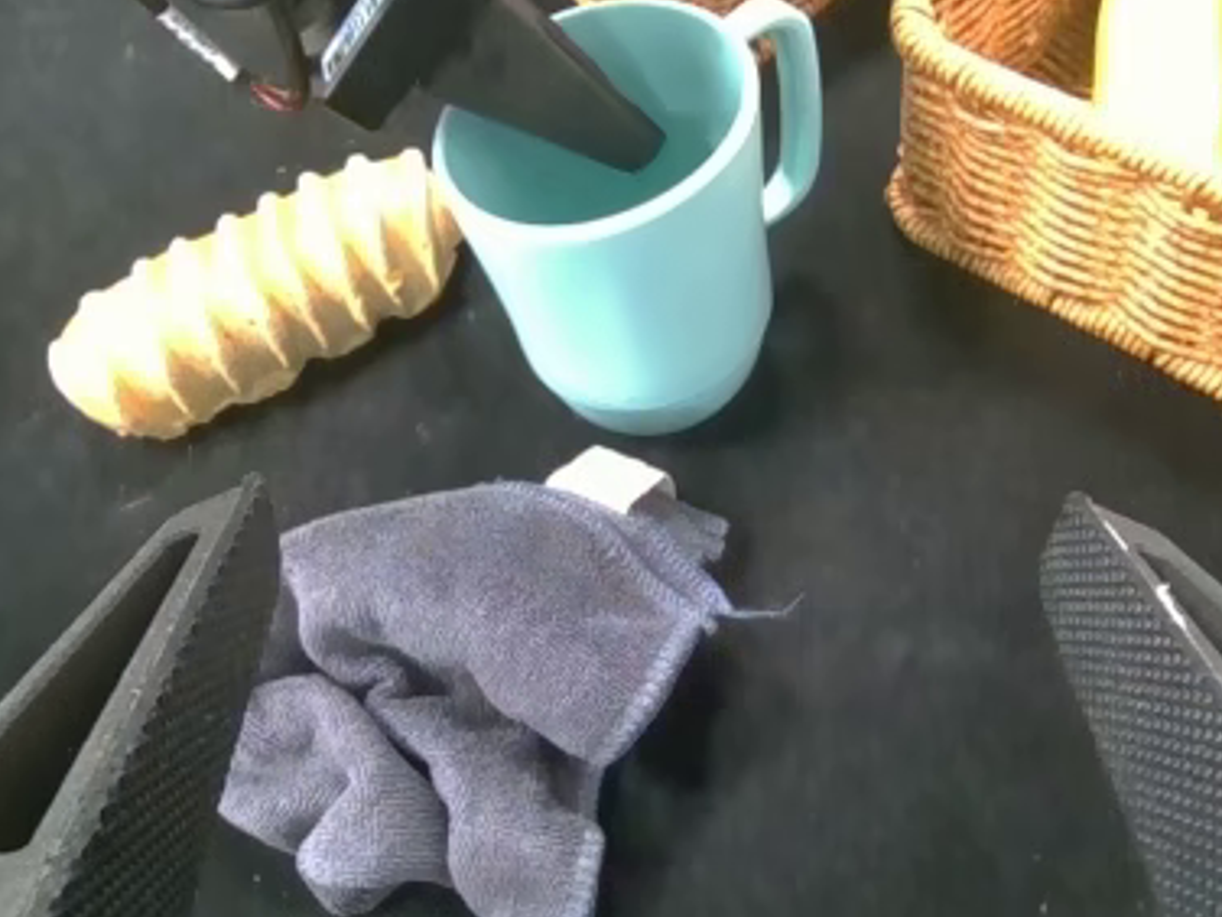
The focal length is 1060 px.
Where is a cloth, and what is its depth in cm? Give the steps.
Pixel: (459, 713)
Edge pixels: (341, 910), (596, 457)
Size in pixels = sqrt((596 - 341)^2 + (910 - 457)^2) = 520 px
Physical size: about 13.2 cm
Distance from the camera = focal length * physical size / size in pixels = 1060 * 13.2 / 520 = 26.9 cm
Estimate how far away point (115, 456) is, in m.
0.37
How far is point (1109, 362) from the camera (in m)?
0.29
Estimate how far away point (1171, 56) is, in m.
0.28
